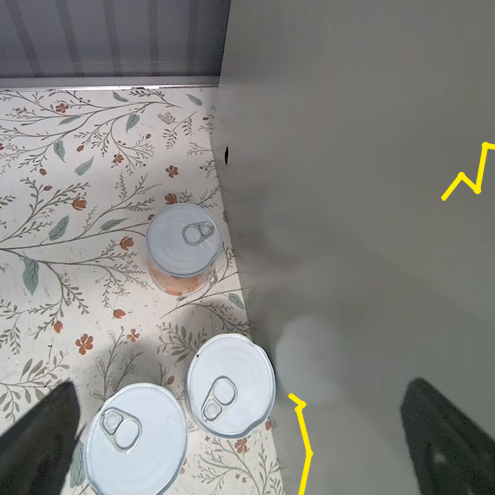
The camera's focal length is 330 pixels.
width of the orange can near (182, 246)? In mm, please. Close to 74 mm.
